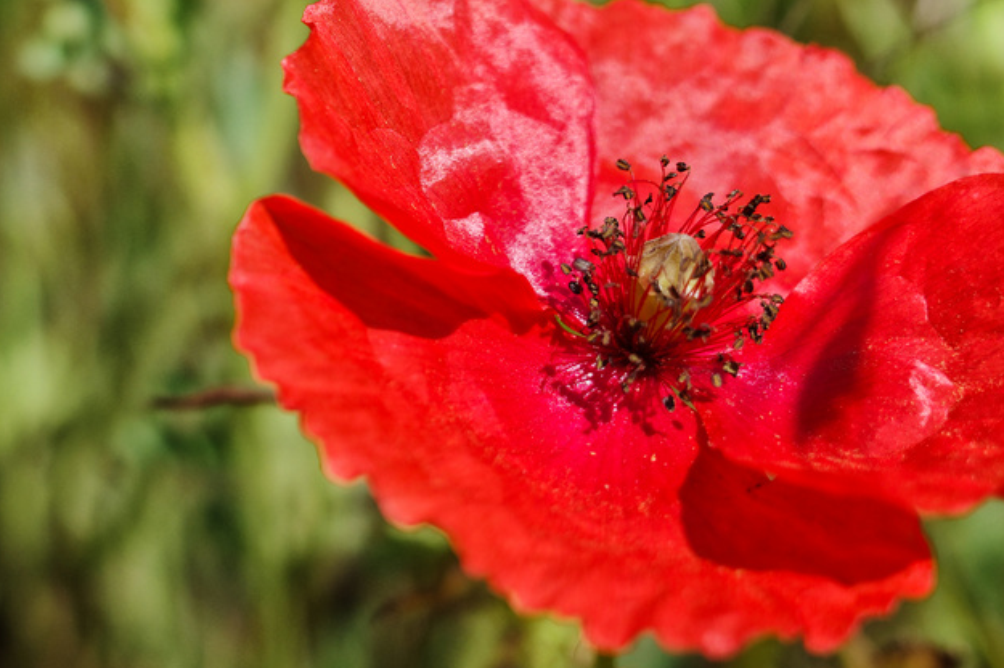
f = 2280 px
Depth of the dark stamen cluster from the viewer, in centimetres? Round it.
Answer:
Roughly 17 cm.
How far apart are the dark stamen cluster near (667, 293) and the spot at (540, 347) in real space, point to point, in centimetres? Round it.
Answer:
Roughly 1 cm.
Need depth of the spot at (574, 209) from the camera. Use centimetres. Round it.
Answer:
Roughly 17 cm.
